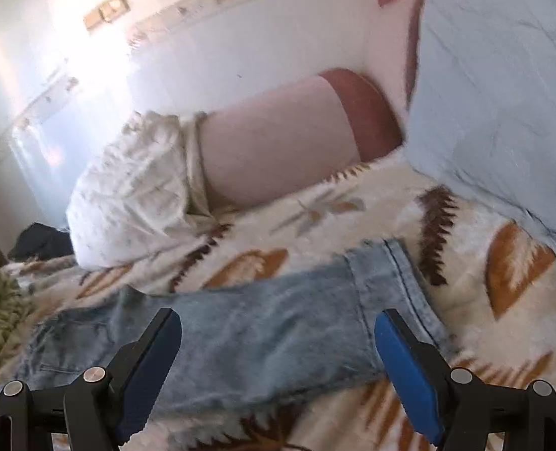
The estimated depth of the spot at pixel (157, 141) from the camera is 663 millimetres.
The direct distance between the spot at pixel (498, 335) and the spot at pixel (532, 243) works out to 133 millimetres.
Ranking the spot at pixel (359, 63) and the spot at pixel (468, 264) by depth, the farther comes out as the spot at pixel (359, 63).
